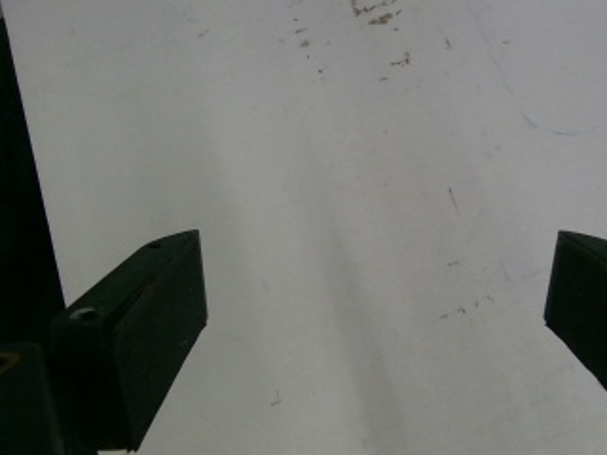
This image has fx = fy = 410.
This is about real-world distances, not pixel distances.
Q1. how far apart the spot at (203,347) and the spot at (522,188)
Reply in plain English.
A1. 21.3 centimeters

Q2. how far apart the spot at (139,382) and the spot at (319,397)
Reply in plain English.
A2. 17.6 centimeters

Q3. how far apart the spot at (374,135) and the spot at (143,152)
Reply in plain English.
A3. 14.4 centimeters

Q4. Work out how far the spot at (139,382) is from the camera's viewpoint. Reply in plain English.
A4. It's roughly 7.2 centimeters from the lens.

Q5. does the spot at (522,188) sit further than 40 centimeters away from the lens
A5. Nope

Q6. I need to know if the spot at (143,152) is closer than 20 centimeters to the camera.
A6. Nope

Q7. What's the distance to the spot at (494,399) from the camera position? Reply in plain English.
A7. About 22.3 centimeters.

